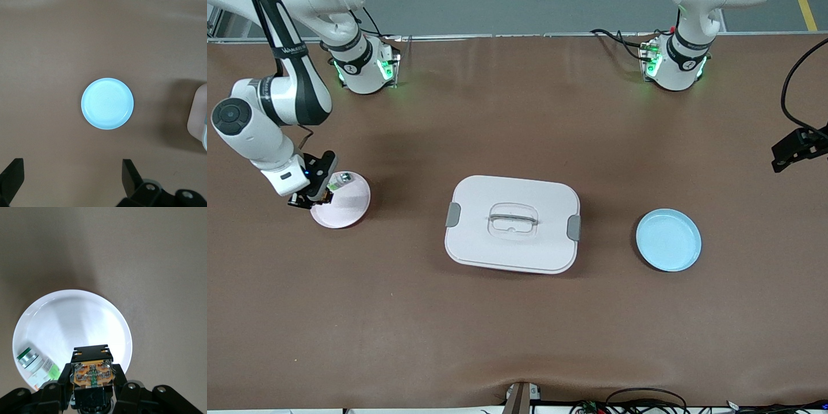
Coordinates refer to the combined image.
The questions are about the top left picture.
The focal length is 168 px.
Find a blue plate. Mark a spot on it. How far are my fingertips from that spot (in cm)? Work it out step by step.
Where the fingertips would meet: at (72, 168), depth ≈ 16.4 cm
Blue plate: at (108, 103), depth ≈ 61.1 cm
Ahead = object depth - fingertip depth = 61.1 - 16.4 = 44.7 cm
Right of the fingertips ≈ 10.0 cm
Down from the fingertips ≈ -7.0 cm
Straight-line distance = √(ahead² + right² + down²) = √(44.7² + 10.0² + (-7.0)²) = 46.3 cm
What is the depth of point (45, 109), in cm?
63.5
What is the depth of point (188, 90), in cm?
59.0
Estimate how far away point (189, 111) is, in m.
0.599
